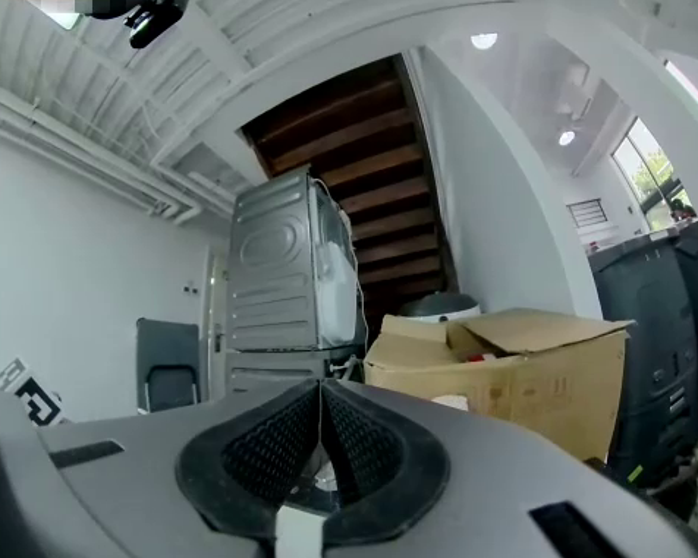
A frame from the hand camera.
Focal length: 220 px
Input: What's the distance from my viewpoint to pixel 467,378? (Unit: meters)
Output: 0.347
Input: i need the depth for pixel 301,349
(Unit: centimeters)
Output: 78.0
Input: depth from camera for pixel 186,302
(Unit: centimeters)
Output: 191.4
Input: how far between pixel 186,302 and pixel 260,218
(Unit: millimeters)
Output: 1630
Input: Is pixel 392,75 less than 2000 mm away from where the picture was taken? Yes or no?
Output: Yes
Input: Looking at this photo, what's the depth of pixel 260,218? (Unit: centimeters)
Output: 97.1
